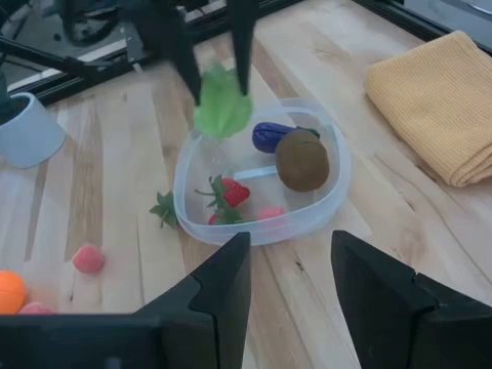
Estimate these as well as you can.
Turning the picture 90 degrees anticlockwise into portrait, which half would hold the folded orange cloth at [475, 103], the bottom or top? top
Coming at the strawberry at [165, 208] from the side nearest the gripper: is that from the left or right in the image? right
